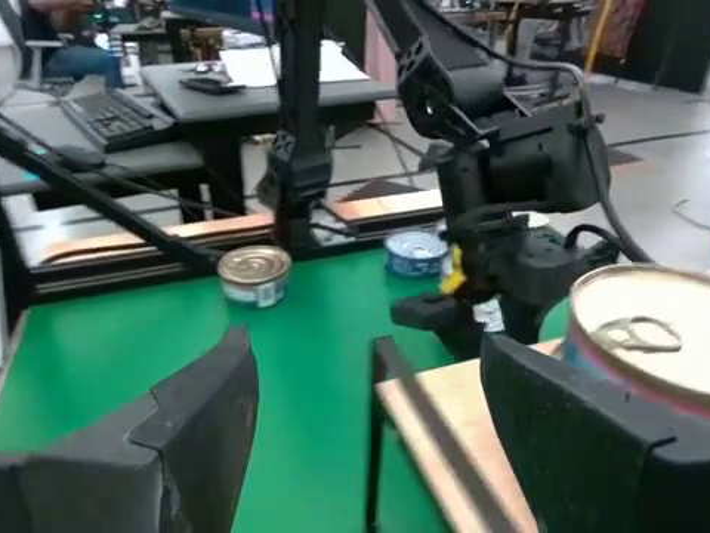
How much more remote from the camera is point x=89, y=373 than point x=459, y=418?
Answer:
Approximately 22.5 centimetres
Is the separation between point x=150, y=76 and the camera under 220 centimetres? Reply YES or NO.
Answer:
YES
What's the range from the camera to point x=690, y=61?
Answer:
Approximately 506.7 centimetres
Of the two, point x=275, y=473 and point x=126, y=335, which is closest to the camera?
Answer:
Point x=275, y=473
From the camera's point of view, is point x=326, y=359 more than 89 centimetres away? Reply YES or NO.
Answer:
NO
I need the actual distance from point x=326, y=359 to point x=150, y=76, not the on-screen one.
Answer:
Approximately 93.5 centimetres
